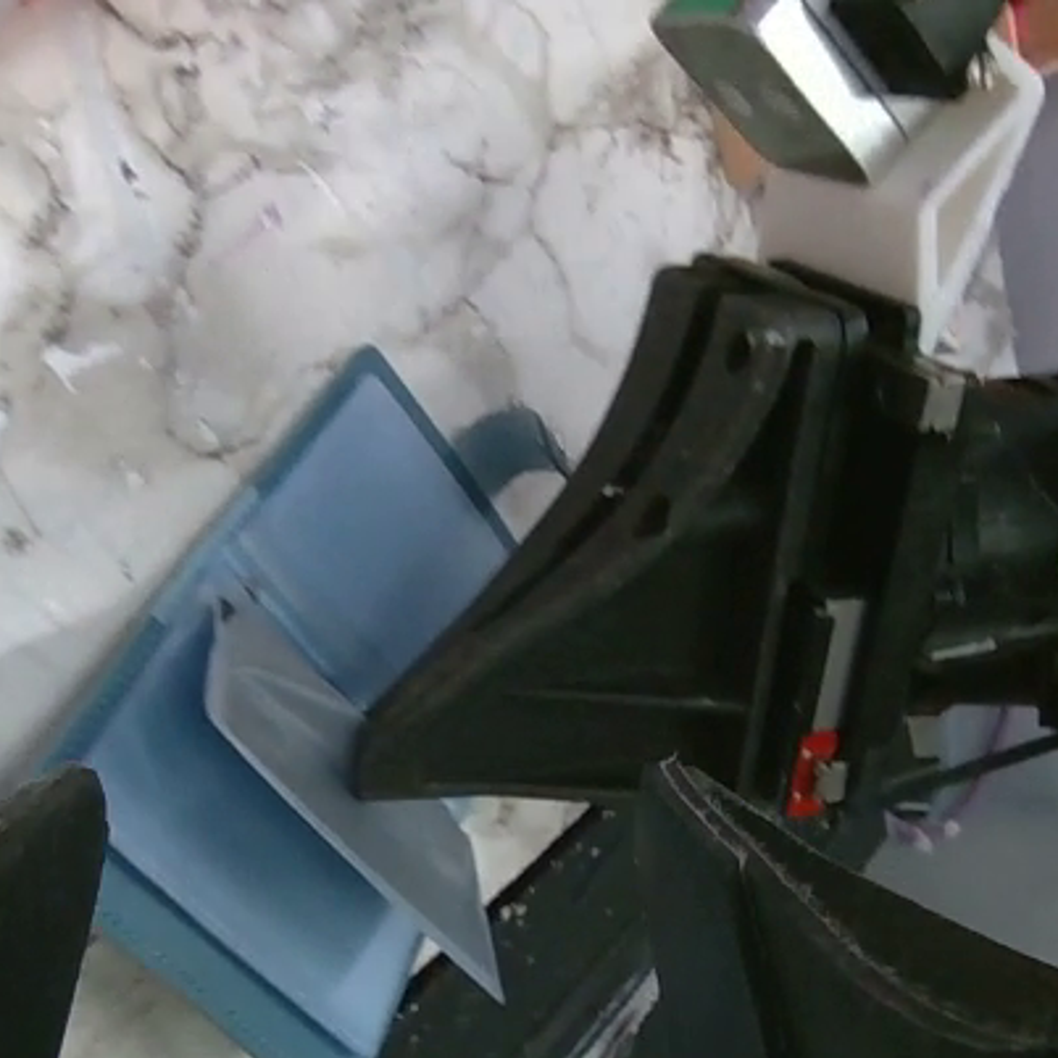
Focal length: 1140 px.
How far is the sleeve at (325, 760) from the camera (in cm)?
25.1
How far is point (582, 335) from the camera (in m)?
0.364
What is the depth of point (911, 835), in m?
0.548
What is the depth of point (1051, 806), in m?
0.726
